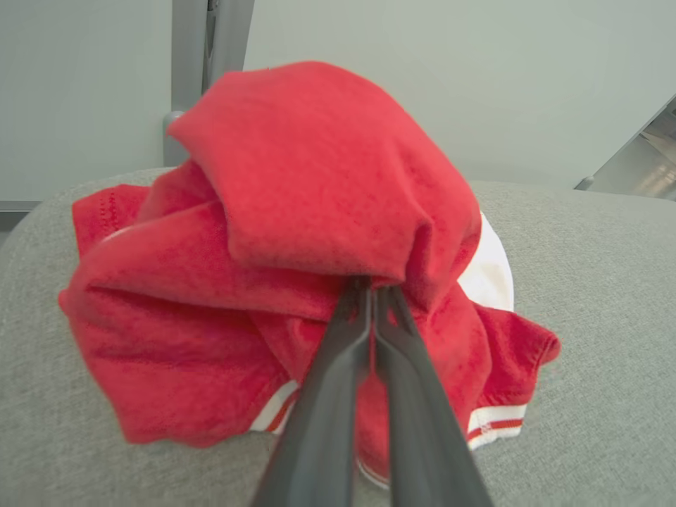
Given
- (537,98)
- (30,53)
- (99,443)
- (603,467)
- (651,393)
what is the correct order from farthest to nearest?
(537,98), (30,53), (651,393), (603,467), (99,443)

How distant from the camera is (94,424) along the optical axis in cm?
11.4

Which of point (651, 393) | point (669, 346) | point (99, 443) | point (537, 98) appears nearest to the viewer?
point (99, 443)

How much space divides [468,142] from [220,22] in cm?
45.6

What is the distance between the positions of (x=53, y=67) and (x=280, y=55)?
0.247m

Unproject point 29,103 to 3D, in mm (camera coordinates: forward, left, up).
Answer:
(414, 347, 169)

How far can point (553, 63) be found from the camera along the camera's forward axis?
59.2 cm

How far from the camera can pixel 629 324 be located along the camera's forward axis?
0.234 metres

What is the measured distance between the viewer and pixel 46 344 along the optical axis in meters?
0.133

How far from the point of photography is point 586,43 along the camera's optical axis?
58.4 centimetres

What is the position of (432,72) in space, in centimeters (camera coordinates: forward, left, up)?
(53.4, -14.1, 27.0)

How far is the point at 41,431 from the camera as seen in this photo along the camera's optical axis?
10.9 cm

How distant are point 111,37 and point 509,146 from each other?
0.668 m

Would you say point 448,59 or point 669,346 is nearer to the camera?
point 669,346

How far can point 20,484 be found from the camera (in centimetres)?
9.7

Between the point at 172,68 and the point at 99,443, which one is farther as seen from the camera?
the point at 172,68

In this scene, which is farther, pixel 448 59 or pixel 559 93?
pixel 559 93

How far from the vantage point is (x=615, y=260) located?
11.95 inches

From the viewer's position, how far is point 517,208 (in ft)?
1.051

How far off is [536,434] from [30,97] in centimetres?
56.9

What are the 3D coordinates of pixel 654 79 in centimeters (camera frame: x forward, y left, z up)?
(71.0, -67.4, 37.5)

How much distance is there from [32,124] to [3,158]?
0.216 feet

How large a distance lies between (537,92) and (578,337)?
58.4 cm
